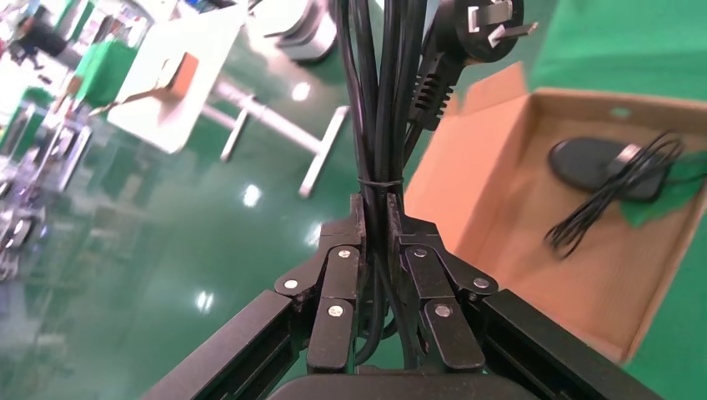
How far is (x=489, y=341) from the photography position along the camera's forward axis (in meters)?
0.102

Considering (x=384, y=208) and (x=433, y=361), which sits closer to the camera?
(x=433, y=361)

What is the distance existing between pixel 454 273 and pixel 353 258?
0.106 feet

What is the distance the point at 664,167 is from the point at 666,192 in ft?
0.085

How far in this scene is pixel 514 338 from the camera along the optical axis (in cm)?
9.4

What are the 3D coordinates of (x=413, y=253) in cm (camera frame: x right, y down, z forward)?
(2.0, 1.7, 12.3)

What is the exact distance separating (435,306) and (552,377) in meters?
0.031

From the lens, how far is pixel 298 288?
106 mm

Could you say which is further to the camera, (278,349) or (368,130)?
(368,130)

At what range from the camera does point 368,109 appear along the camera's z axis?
143 millimetres

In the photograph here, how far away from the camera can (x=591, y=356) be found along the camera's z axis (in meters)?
0.082

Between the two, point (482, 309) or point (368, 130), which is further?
point (368, 130)

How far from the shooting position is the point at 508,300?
0.330ft

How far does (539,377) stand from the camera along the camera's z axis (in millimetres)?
88

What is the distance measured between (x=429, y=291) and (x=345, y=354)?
3.3cm

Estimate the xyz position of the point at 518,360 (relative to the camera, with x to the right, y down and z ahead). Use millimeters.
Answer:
(43, 40, 93)

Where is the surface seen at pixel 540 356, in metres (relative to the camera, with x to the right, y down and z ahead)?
(0.045, 0.037, 0.087)

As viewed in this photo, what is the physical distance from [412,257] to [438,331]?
1.40 inches

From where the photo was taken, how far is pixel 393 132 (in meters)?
0.145

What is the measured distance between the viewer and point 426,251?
0.409ft

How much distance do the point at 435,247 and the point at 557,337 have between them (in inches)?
1.92
